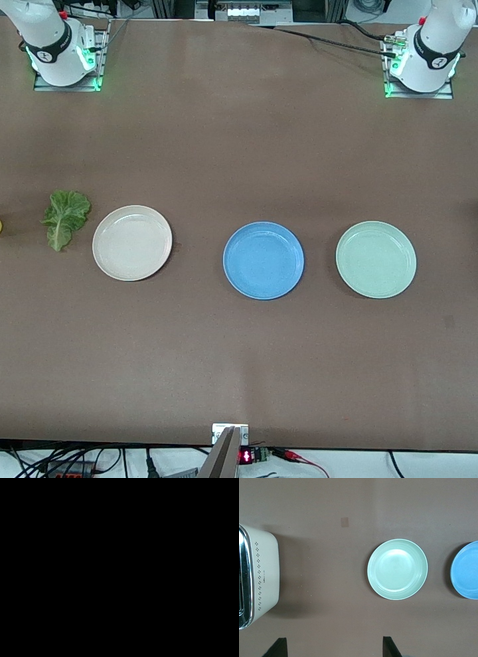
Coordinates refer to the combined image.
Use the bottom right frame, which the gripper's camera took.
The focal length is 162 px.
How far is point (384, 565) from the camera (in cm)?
53.3
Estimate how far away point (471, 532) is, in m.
0.53
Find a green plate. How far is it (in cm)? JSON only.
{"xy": [397, 569], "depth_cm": 53.7}
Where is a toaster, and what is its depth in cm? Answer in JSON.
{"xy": [263, 574], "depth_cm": 40.6}
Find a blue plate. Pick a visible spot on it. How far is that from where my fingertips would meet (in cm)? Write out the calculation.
Where the fingertips would meet: pixel (335, 640), depth ≈ 16.4 cm
Blue plate: pixel (466, 571), depth ≈ 54.4 cm
Forward = object depth - fingertip depth = 54.4 - 16.4 = 38.0 cm
Right of the fingertips ≈ 42.0 cm
Down from the fingertips ≈ -9.2 cm
Distance = √(forward² + right² + down²) = √(38.0² + 42.0² + (-9.2)²) = 57.4 cm
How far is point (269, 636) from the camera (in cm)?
56.7
